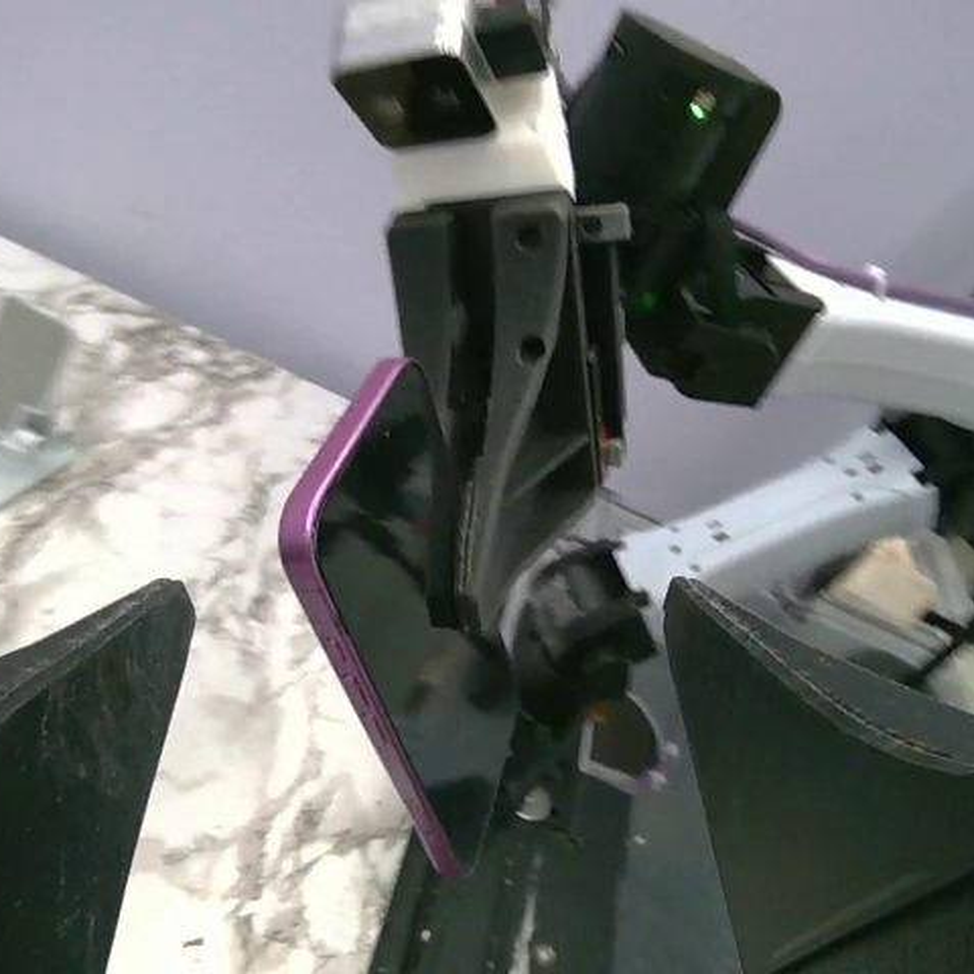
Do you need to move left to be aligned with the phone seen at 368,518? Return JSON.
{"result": true}

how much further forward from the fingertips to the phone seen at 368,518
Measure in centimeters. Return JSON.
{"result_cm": 2.7}

